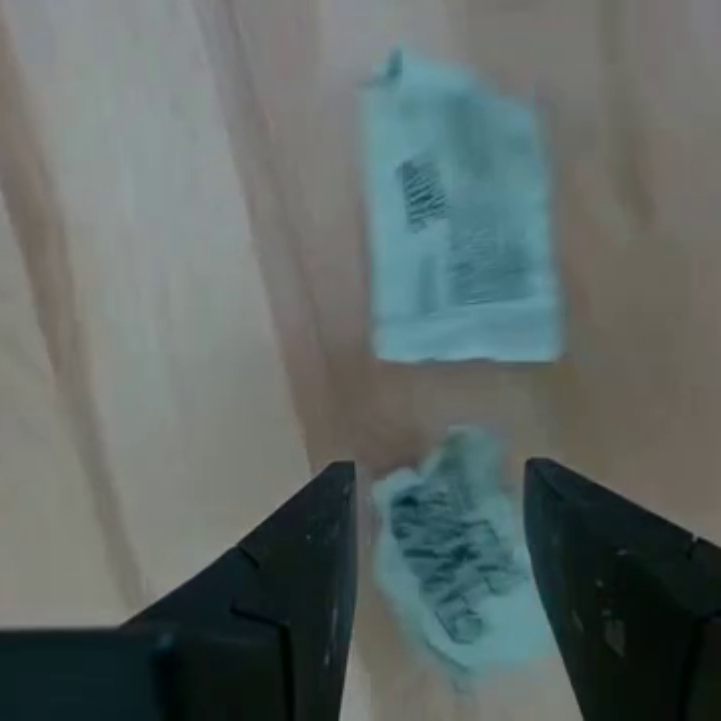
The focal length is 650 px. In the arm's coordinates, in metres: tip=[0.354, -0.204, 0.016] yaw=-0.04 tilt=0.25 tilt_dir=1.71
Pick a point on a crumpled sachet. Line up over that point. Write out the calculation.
Crumpled sachet: at (455, 571)
Going straight down, the gripper lands at: (431, 453)
Gap right in the image ≈ 0.005 m
Gap up in the image ≈ -0.022 m
Image right, in the arm's axes = (cos(yaw), sin(yaw)) = (cos(-0.04), sin(-0.04)) = (0.999, -0.040)
Image up, in the arm's axes = (-sin(yaw), cos(yaw)) = (0.040, 0.999)
Move = gap right · image right + gap up · image up = 0.005 · (0.999, -0.040) + (-0.022) · (0.040, 0.999) = (0.004, -0.022) m
Target = tip + move = (0.354, -0.204) + (0.004, -0.022) = (0.358, -0.226) m
Length of the move = √(0.004² + (-0.022)²) = 0.022 m
Lined up before moving (within 0.02 m)? 0.022 ≥ 0.02, so no
